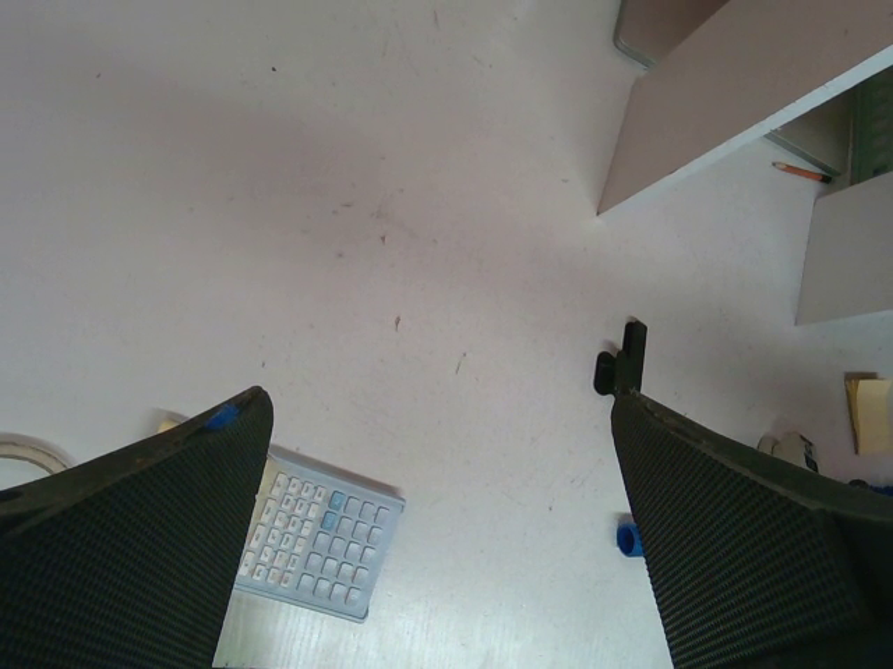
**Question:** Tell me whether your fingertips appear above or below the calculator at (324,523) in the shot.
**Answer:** above

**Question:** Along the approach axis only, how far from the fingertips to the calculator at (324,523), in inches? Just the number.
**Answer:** 1.9

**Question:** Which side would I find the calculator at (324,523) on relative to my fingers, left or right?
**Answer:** left

